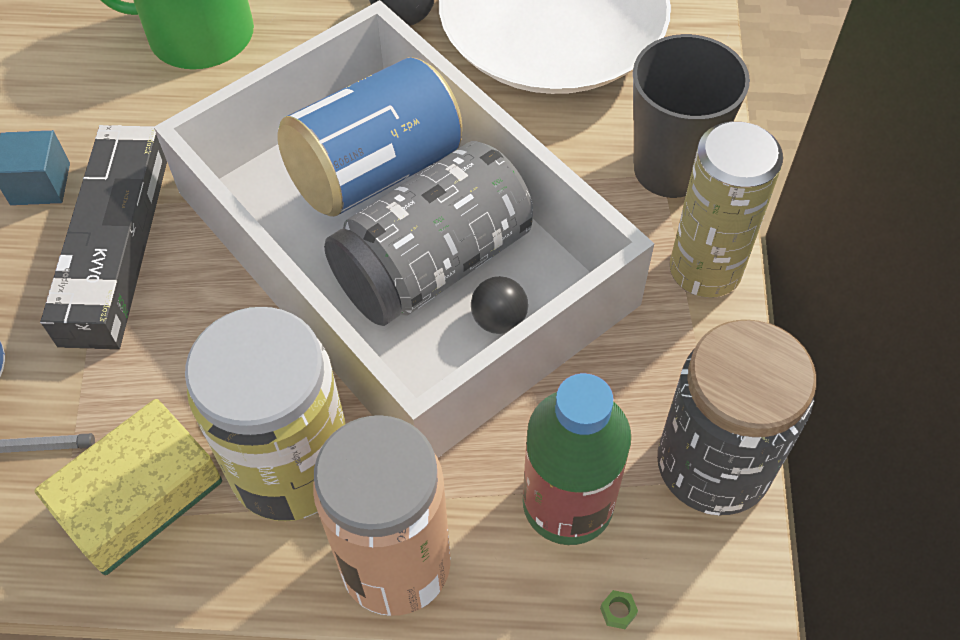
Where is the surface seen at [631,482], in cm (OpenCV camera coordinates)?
(9.8, 10.5, 70.1)

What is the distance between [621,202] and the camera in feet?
2.692

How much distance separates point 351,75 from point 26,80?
0.906 feet

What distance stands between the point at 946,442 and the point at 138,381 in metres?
0.748

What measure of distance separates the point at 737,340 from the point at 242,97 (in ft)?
1.328

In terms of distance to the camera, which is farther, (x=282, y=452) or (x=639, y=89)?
(x=639, y=89)

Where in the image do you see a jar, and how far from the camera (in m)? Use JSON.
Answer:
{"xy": [735, 416], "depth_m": 0.585}

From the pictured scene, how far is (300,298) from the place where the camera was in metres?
0.700

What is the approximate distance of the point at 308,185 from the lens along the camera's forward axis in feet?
2.420

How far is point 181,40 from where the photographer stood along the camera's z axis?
870 mm

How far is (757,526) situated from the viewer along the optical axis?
0.684m

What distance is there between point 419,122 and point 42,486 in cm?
33.3

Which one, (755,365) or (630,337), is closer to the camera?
(755,365)

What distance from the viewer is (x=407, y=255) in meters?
0.708

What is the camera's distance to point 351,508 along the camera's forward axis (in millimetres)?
539

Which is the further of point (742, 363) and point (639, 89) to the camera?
point (639, 89)

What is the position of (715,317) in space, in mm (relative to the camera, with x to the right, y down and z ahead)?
(167, -2, 766)

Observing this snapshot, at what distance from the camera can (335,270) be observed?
75.2 cm
